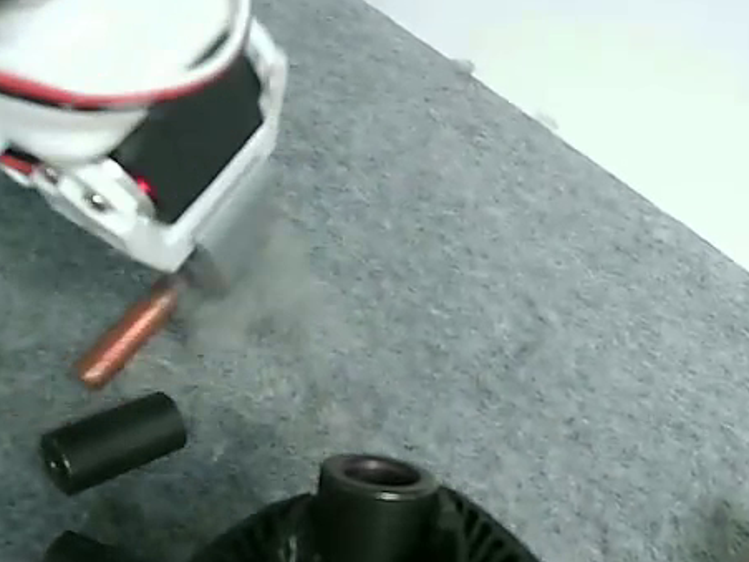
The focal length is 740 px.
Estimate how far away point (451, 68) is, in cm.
45.0
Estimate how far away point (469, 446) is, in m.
0.252
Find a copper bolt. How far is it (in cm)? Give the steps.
Location: (144, 319)
Edge pixels: (83, 381), (180, 284)
Apparent size = sqrt((180 - 83)^2 + (381 - 284)^2) = 137 px
Real size ≈ 3.5 cm
Depth = focal length * real size / apparent size = 740 * 3.5 / 137 = 18.9 cm
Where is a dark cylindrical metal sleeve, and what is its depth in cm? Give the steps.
Location: (93, 450)
Edge pixels: (102, 414), (125, 471)
Apparent size = sqrt((125 - 102)^2 + (471 - 414)^2) = 61 px
Real size ≈ 1.6 cm
Depth = focal length * real size / apparent size = 740 * 1.6 / 61 = 19.4 cm
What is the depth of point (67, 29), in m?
0.117
